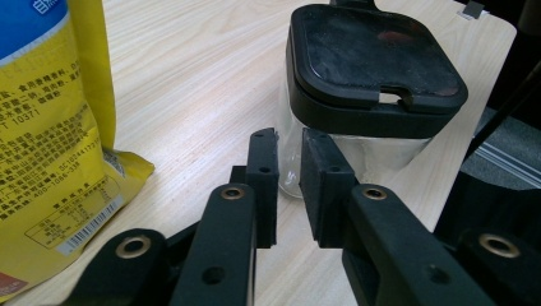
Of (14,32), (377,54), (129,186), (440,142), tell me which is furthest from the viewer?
(440,142)

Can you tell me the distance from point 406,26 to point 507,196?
250mm

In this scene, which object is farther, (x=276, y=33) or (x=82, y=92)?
(x=276, y=33)

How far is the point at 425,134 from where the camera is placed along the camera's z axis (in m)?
0.119

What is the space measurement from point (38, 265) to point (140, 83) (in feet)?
0.488

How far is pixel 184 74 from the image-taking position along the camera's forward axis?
0.770ft

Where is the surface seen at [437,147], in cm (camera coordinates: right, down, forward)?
(13.0, -0.5, 21.5)

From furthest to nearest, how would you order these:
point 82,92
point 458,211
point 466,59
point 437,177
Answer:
point 466,59 > point 458,211 > point 437,177 > point 82,92

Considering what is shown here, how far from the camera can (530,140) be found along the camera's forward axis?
112.5 cm

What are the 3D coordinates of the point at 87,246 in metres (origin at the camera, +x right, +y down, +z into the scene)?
(-0.097, 0.050, 0.146)

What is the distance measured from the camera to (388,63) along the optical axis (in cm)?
11.8

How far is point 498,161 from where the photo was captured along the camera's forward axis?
1.049 m

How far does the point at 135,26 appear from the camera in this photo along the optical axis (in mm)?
270

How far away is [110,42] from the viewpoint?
25.0 centimetres

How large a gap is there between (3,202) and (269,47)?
23.4 cm

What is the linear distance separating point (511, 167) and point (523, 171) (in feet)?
0.146

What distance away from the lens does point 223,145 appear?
19.5cm

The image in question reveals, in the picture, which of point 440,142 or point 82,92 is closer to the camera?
point 82,92

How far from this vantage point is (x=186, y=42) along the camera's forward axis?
0.262m

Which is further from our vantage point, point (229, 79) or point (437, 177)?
point (229, 79)

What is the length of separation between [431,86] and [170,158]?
0.153 meters

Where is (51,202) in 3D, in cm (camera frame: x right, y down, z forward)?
(-8.4, 1.9, 10.5)

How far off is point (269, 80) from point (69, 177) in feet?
0.563
